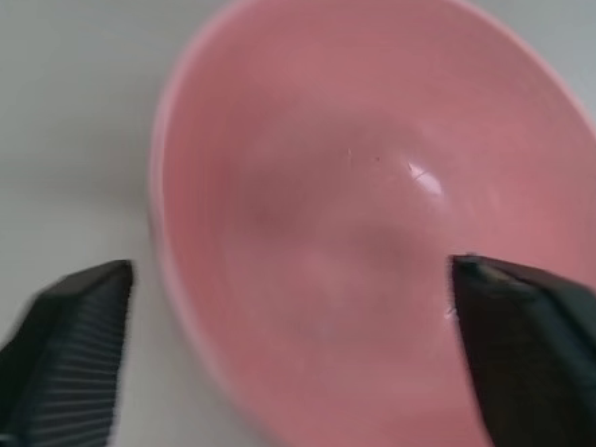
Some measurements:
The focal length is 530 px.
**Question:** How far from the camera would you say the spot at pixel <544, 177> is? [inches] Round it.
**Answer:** 7 in

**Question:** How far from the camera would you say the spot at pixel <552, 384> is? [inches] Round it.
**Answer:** 3 in

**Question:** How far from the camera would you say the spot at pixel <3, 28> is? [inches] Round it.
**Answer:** 5 in

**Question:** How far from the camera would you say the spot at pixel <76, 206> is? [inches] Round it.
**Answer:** 5 in

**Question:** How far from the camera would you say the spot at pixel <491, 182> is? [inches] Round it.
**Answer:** 7 in

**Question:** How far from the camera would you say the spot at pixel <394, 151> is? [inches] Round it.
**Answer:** 7 in

